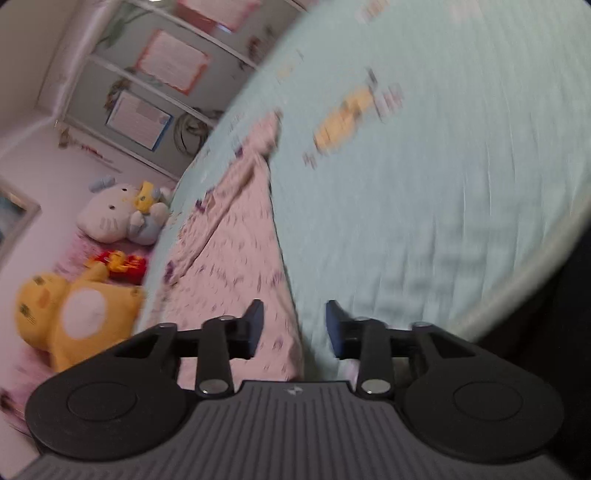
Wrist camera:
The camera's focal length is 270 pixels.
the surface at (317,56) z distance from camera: 50.6cm
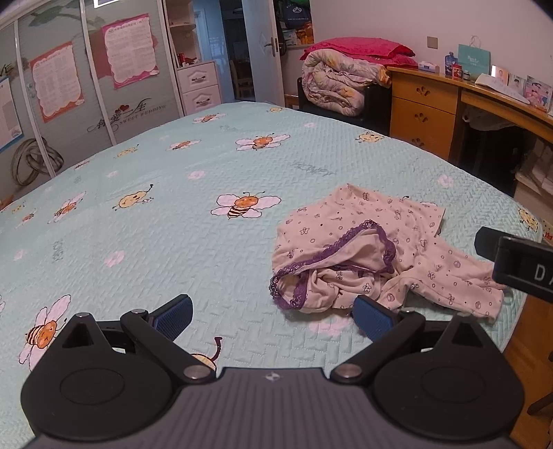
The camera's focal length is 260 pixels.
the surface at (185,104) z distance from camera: 207.2cm
